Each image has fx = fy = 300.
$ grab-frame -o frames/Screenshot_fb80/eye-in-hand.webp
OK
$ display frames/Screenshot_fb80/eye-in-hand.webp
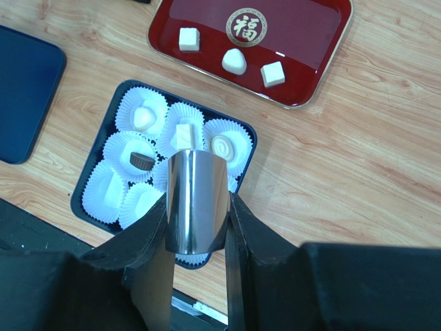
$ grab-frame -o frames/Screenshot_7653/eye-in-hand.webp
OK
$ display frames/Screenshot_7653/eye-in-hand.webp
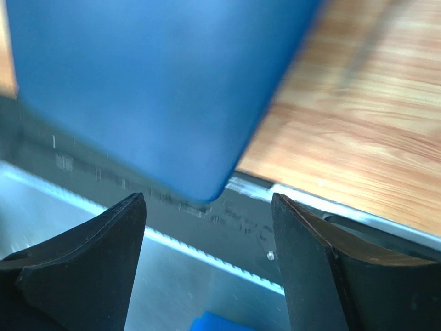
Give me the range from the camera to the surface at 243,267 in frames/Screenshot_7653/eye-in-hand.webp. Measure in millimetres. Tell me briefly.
Its depth is about 316 mm.
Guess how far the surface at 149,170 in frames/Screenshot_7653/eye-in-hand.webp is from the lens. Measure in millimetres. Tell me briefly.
About 212 mm from the camera.
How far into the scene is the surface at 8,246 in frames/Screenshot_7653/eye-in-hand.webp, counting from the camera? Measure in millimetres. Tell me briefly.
Somewhere near 532 mm.
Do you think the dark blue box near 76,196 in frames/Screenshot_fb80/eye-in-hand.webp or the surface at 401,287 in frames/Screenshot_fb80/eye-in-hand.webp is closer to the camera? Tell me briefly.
Pretty sure it's the surface at 401,287 in frames/Screenshot_fb80/eye-in-hand.webp.
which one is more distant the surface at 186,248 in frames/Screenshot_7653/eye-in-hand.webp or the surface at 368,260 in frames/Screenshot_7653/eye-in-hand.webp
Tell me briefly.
Farther: the surface at 186,248 in frames/Screenshot_7653/eye-in-hand.webp
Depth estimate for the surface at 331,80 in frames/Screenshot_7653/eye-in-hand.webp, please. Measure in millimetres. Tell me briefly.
Estimated at 202 mm.
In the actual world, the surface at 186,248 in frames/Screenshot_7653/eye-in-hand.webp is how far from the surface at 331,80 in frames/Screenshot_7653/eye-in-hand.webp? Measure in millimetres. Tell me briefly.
Roughly 232 mm.
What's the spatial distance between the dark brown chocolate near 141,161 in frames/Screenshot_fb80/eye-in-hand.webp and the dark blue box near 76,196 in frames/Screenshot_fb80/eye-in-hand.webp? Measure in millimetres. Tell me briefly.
The distance is about 91 mm.
